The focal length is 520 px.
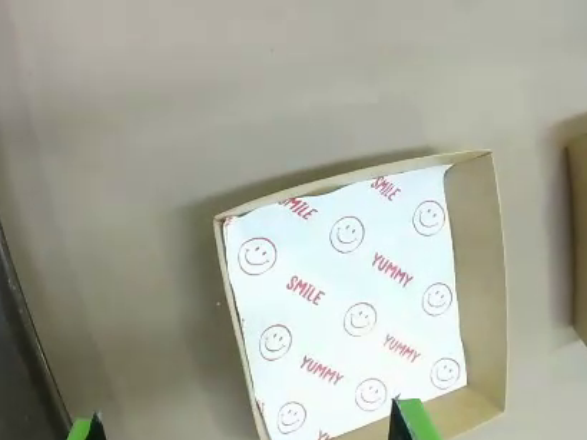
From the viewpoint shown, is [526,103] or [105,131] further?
[526,103]

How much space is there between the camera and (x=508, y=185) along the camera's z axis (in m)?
0.267

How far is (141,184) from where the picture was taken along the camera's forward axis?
0.696 ft

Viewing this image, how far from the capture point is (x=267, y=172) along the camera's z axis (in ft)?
0.746

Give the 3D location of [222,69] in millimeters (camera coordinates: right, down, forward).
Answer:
(-30, -65, 215)

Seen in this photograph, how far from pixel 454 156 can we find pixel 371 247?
59mm

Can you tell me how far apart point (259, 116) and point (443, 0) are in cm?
11.3

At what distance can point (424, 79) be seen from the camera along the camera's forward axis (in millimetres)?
243

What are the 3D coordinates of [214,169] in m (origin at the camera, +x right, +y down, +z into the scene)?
(-0.034, -0.022, 0.220)

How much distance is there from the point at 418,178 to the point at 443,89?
47mm

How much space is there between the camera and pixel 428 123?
247mm

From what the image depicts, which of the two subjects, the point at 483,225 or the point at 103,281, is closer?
the point at 103,281

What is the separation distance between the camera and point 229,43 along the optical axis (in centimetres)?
21.4

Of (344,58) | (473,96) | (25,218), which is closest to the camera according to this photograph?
(25,218)

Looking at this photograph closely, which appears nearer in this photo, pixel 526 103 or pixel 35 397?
pixel 35 397

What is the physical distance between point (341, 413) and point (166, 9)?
8.41 inches

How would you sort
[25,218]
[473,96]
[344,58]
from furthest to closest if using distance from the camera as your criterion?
[473,96], [344,58], [25,218]

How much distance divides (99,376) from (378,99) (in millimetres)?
183

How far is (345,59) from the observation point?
0.230 meters

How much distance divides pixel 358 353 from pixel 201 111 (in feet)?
0.462

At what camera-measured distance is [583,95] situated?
275 millimetres

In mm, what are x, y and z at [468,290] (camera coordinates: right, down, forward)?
(93, 36, 261)

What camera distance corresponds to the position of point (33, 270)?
0.667 ft
